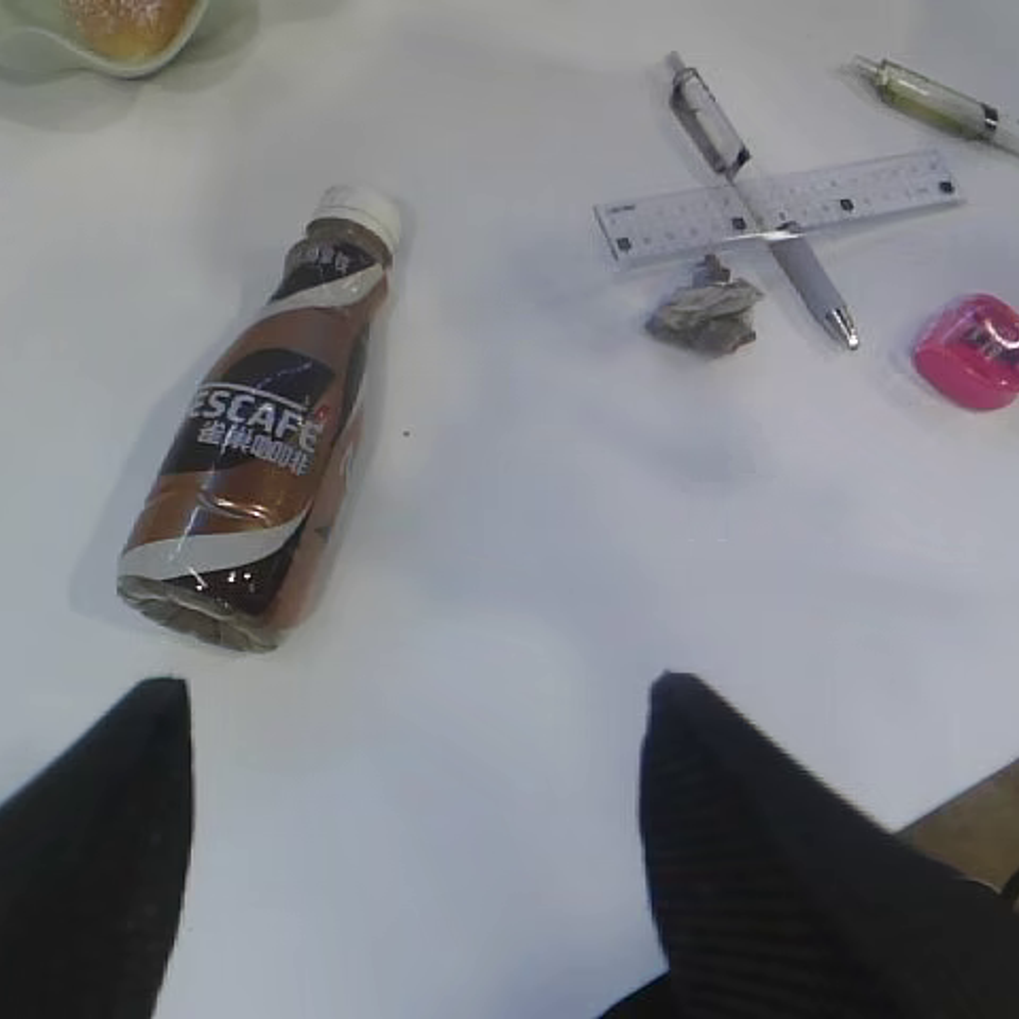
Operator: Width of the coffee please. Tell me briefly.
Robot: 2.1 inches, roughly.
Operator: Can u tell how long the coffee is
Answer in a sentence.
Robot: I'd say 6.6 inches.
